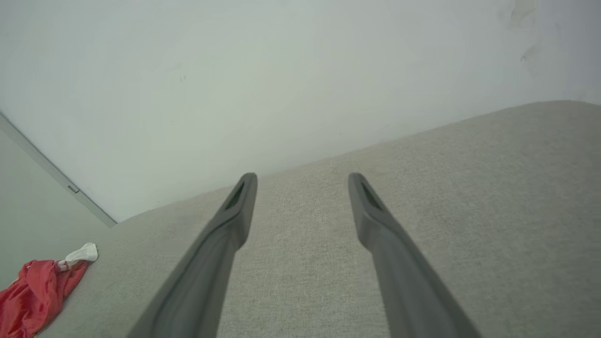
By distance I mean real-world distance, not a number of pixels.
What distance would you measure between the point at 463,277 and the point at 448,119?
46.5 cm

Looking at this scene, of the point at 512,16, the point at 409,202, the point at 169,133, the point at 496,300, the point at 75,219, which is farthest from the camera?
the point at 75,219

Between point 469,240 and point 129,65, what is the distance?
29.83 inches

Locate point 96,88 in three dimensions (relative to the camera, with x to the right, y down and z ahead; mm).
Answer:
(-554, -215, 609)

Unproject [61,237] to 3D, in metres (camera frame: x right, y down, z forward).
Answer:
(-0.823, 0.247, 0.753)

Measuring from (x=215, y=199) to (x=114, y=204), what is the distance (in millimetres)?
642

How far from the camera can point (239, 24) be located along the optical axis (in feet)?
1.608

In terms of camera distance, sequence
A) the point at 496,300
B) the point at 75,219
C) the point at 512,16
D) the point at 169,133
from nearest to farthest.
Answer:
the point at 496,300
the point at 512,16
the point at 169,133
the point at 75,219

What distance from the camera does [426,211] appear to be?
9.80 inches

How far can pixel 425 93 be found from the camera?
0.518 m

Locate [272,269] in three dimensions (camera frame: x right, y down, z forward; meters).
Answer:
(-0.031, 0.120, 0.264)

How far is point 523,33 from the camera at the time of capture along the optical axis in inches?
17.03

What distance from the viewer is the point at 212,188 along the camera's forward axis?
0.744 metres

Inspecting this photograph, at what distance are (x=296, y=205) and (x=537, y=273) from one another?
26.3 centimetres

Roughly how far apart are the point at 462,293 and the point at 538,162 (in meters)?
0.192

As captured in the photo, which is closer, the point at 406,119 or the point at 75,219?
the point at 406,119

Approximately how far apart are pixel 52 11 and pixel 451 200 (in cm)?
90.9

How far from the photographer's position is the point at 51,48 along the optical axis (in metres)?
0.563

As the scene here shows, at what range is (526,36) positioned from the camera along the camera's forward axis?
43.4 cm

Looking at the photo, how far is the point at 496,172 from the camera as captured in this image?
0.843 feet

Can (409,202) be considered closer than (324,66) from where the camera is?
Yes

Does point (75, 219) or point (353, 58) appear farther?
point (75, 219)

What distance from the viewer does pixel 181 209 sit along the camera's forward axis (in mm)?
513
